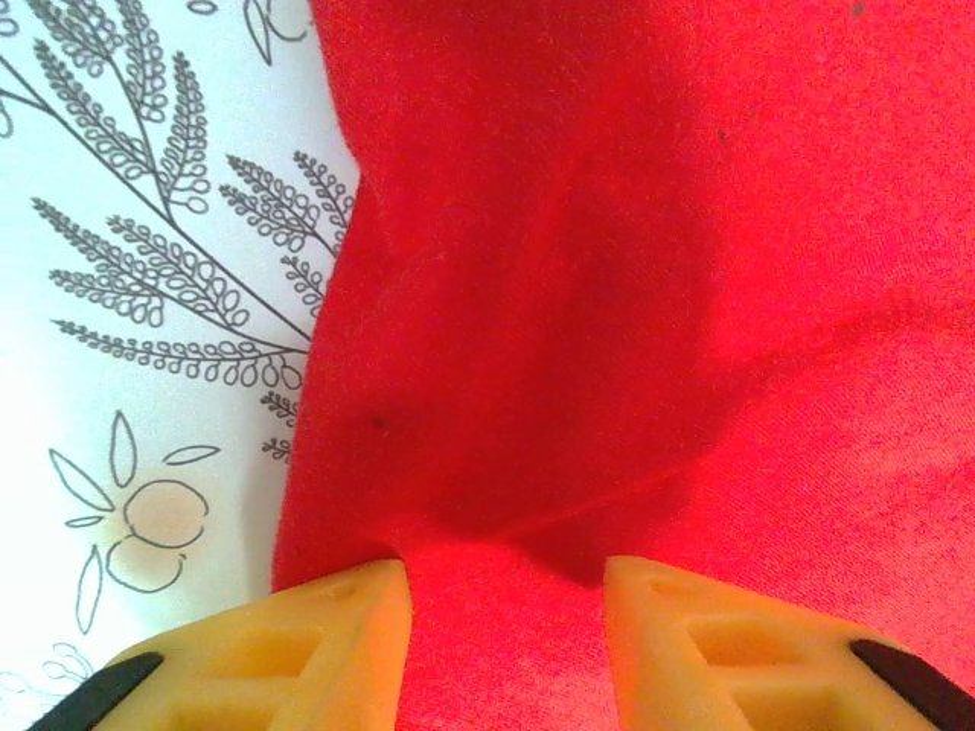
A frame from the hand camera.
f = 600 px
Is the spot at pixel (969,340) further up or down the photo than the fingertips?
Up.
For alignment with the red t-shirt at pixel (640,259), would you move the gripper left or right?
Right.
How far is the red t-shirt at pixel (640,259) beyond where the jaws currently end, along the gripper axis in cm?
Roughly 1.6 cm.
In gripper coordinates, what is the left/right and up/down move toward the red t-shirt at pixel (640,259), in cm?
Right by 2.0 cm, then up by 4.8 cm.
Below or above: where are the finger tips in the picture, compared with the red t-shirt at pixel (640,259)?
Below.
